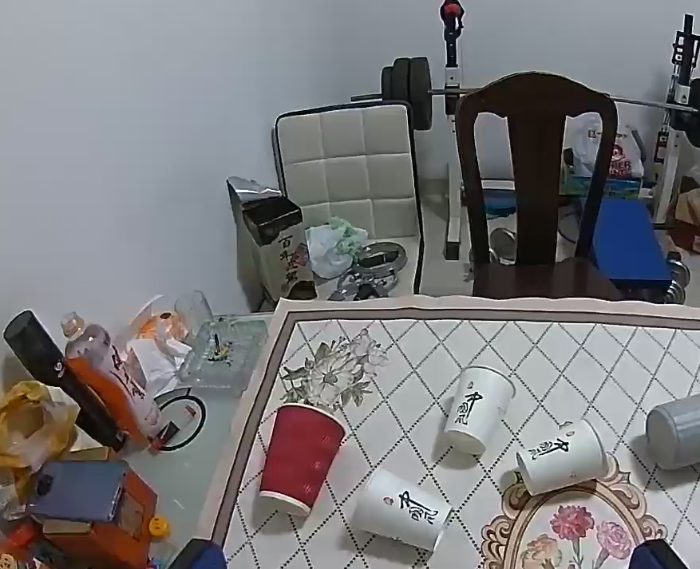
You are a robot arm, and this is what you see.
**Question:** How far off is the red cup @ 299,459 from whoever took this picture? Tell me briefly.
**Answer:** About 51.2 centimetres from the camera.

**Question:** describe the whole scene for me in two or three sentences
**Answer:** A table with a diamond-patterned, floral cloth has several paper cups lying on it, with a cluttered glass surface to the left holding bottles, bags and a black flashlight-like object. Behind it are a dark wooden chair, a pale padded chair with bags and other items on it, and a barbell on a rack. The walls are plain and pale.

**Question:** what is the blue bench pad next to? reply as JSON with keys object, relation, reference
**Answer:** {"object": "blue bench pad", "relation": "next to", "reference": "dark wooden chair"}

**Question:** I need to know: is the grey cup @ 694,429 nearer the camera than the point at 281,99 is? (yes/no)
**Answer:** yes

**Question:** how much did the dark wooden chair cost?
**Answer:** can't tell from a photo

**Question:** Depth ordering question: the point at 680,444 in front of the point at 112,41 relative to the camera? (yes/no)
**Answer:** yes

